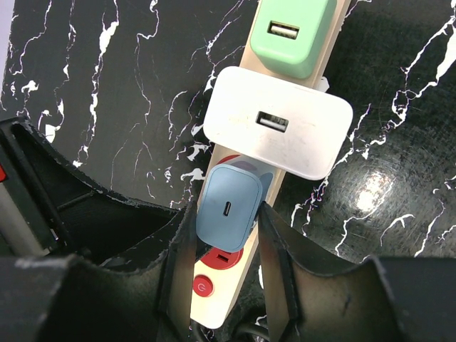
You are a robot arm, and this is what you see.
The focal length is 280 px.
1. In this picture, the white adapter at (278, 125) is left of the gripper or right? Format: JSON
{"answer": "right"}
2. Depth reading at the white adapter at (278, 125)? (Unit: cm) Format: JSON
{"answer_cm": 10.8}
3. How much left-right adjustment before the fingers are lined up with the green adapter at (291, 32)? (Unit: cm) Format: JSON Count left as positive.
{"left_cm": -2.7}
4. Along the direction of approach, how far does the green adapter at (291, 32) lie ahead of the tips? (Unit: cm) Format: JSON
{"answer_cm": 3.4}
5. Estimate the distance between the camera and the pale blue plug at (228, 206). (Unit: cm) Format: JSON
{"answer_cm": 13.4}
